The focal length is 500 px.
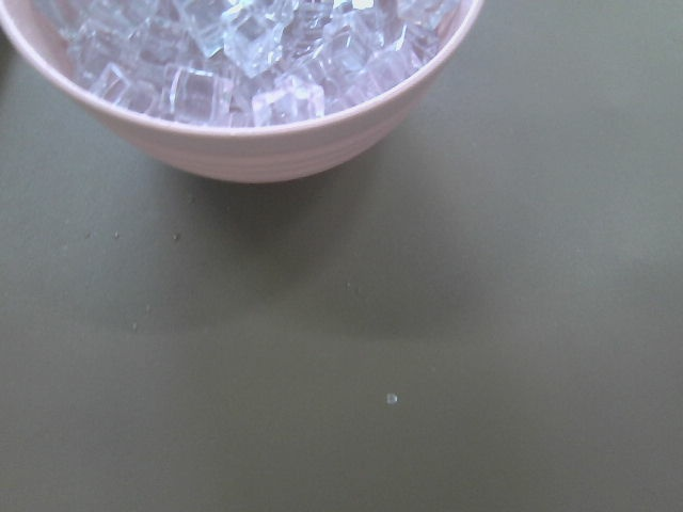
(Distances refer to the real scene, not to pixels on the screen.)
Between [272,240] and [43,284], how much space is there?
111mm

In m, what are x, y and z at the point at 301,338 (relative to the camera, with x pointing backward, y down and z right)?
(-0.239, 0.038, -0.020)

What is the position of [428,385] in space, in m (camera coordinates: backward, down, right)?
(-0.238, 0.061, 0.041)

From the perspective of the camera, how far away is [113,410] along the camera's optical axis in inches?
8.78

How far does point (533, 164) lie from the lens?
281 millimetres

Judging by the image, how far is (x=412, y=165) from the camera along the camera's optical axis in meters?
0.275

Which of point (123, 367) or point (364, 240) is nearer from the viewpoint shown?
point (123, 367)

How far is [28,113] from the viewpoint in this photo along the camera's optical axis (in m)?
0.265

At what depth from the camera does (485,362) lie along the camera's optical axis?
0.801 feet

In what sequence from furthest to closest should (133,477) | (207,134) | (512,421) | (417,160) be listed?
(417,160), (512,421), (133,477), (207,134)

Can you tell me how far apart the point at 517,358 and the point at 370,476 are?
9.1 cm

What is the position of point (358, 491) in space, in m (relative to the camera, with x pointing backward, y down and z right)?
(-0.221, 0.103, 0.007)

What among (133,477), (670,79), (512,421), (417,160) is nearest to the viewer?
(133,477)

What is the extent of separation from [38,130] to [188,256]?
4.28 inches

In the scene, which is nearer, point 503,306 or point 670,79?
point 503,306

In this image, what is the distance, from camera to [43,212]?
0.815 ft

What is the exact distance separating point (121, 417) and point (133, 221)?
95mm

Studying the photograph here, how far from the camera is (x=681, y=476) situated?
23.4cm

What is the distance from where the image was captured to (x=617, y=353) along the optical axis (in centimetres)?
25.1

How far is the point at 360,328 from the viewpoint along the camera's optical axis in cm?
24.4

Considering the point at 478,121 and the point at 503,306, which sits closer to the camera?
the point at 503,306

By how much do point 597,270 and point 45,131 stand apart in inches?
11.92

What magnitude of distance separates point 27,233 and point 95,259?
0.122ft
